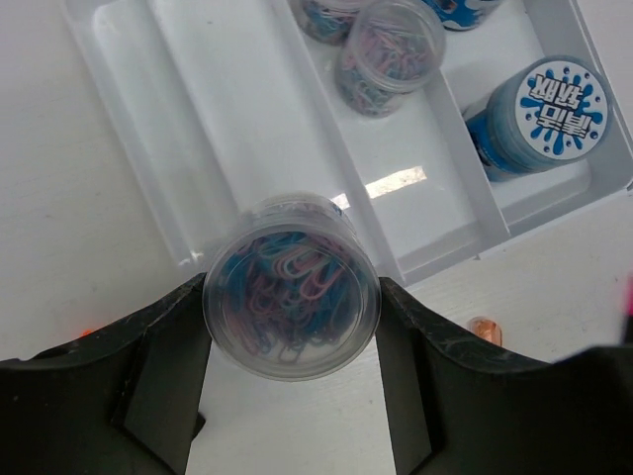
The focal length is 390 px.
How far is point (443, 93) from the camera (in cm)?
26.6
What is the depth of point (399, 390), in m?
0.106
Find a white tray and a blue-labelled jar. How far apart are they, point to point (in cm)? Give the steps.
White tray: pixel (229, 116), depth ≈ 27.5 cm
Blue-labelled jar: pixel (546, 118), depth ≈ 22.3 cm
Difference across the image ≈ 19.5 cm
Depth difference = 27.5 - 22.3 = 5.2 cm
Distance = √(difference across the image² + depth difference²) = √(19.5² + 5.2²) = 20.2 cm
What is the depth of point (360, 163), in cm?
28.4
